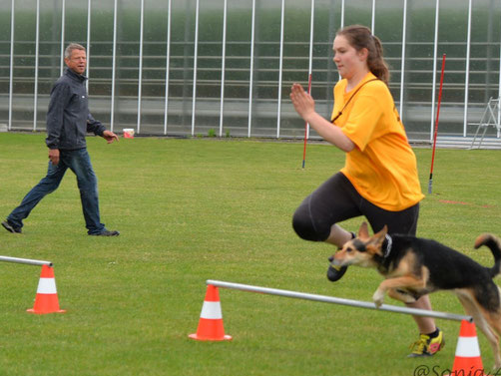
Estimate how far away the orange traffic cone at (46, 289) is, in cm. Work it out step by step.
Edges: (45, 264), (45, 314)
True size ≈ 38.3 cm
Size in the image = 314 - 264 = 50 px
Focal length ≈ 1990 px
Distance = focal length · true size / size in the image = 1990 · 38.3 / 50 = 1524.3 cm
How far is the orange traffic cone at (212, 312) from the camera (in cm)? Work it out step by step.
Edges: (209, 284), (209, 341)
True size ≈ 39.2 cm
Size in the image = 341 - 284 = 57 px
Distance = focal length · true size / size in the image = 1990 · 39.2 / 57 = 1368.6 cm
